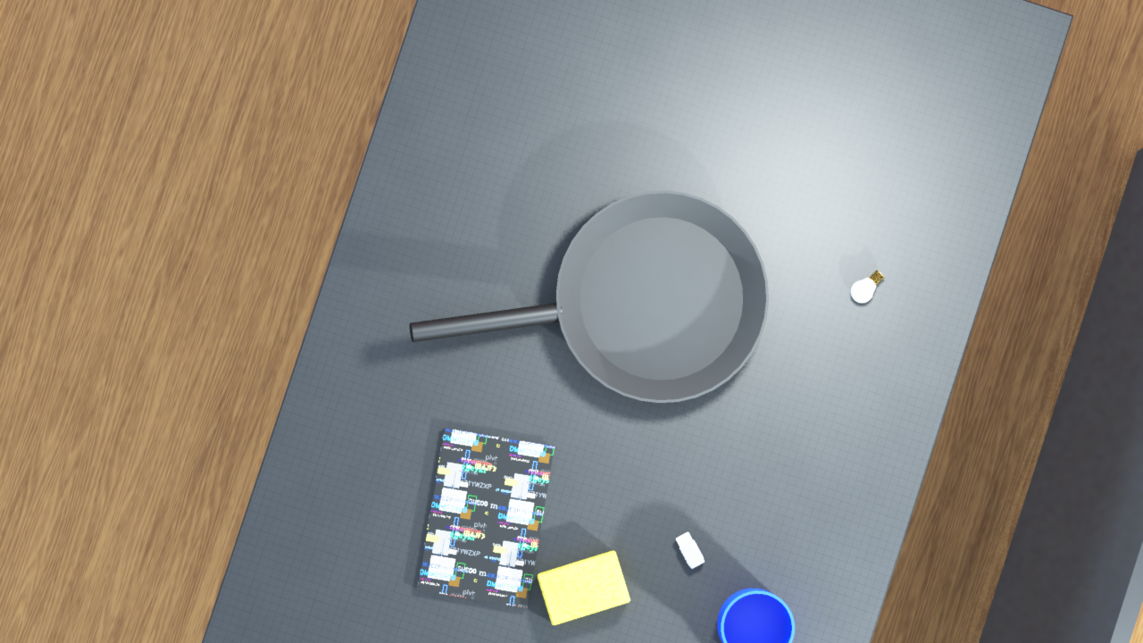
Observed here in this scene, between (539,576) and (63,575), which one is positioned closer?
(539,576)

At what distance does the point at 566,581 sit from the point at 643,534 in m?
0.108

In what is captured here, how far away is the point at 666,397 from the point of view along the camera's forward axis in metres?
3.678

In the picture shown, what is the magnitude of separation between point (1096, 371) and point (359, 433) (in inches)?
44.11

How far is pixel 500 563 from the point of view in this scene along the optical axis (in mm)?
3699

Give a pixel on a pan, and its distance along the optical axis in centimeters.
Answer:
[648, 298], 372.0 centimeters

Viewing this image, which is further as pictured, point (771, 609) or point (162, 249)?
point (162, 249)

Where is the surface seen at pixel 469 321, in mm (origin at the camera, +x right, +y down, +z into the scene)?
(-115, 1, 3660)

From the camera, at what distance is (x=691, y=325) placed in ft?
12.201

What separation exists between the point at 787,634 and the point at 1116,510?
0.435 meters

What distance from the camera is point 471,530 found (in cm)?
370.1

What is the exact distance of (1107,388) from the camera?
4.177 meters

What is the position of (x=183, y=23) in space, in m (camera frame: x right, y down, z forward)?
(-0.551, -0.423, 4.640)

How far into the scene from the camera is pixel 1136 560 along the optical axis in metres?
3.570

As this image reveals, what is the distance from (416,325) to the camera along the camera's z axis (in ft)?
11.977

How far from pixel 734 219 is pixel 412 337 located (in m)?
0.386

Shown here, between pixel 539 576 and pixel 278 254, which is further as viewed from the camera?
pixel 278 254

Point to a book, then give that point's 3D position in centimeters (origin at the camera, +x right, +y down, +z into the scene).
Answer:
[485, 518], at (-9.8, 22.3, 370.2)

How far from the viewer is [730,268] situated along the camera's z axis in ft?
12.212
